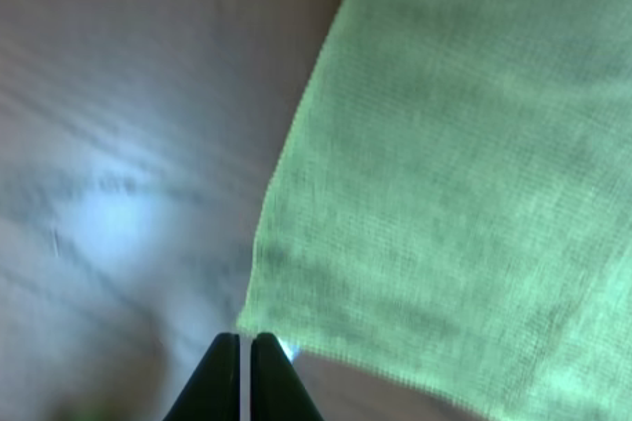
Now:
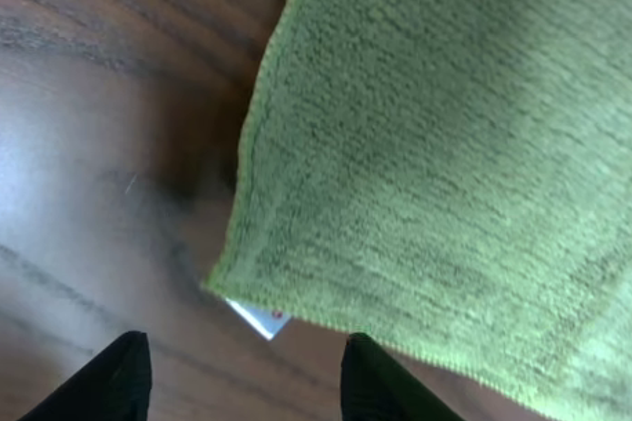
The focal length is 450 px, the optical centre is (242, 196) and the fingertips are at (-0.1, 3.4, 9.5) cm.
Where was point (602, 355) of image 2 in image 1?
[565, 387]
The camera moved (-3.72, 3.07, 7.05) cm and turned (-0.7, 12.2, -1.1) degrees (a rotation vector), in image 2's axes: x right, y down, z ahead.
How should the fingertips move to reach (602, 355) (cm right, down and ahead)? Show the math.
Match in image 1: (565, 387)
Lens distortion: small
Without the rotation = (565, 387) rotated by (0.7, -12.2, 1.1) degrees = (433, 364)
Parallax in x = 433 − 602 = -169 px
Pixels from centre = 433 − 242 = 191 px
Depth = (focal length × move right − pixels from centre × move ahead) ÷ parallax = (450 × (-3.72) − 191 × 7.05) ÷ (-169) = (-1674 − 1346.55) ÷ (-169) = -3020.55 ÷ (-169) = 17.9 cm
Right of the camera ≈ 14.5 cm
Down from the camera ≈ 6.4 cm
Offset = (right, down, depth) − fingertips = (14.5, 6.4, 17.9) − (-0.1, 3.4, 9.5) = (14.6, 3.0, 8.4) cm
Is that point where the fingertips would close? no
